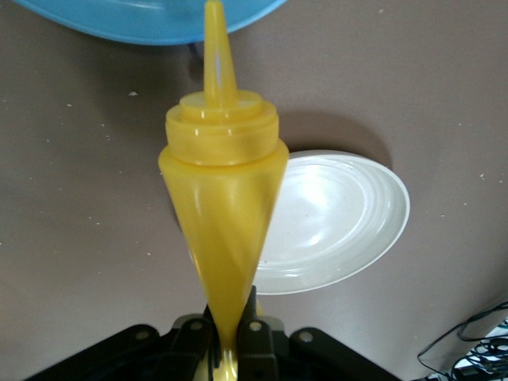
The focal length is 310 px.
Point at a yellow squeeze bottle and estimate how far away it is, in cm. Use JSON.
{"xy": [223, 162], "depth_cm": 10.7}
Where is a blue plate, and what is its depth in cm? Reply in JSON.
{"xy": [135, 21], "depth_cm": 14.6}
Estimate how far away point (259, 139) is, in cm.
11.8
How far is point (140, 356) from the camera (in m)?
0.102
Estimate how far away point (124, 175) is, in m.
0.235
